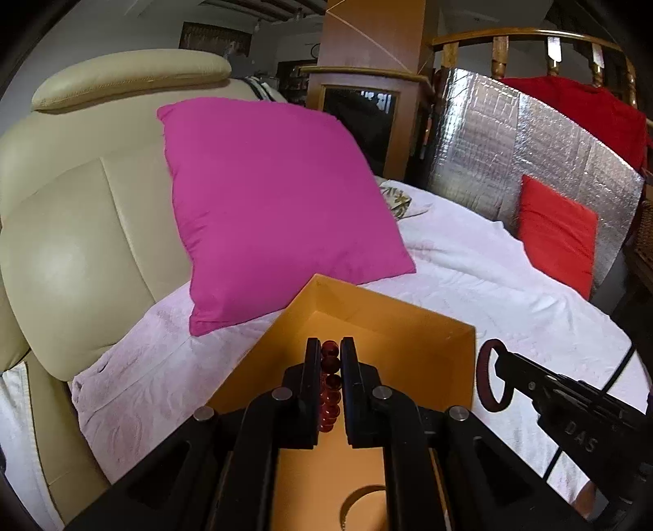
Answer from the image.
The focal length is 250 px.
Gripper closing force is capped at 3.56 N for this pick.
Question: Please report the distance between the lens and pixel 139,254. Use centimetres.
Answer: ~27.4 centimetres

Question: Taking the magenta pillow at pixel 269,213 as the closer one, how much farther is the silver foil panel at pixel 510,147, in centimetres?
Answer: ~38.3 centimetres

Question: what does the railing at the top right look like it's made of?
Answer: It looks like it's made of wood.

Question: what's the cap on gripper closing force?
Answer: 3.56 N

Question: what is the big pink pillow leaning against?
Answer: It's leaning against the cream padded seat back.

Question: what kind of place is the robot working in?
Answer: Indoors, in a home living area

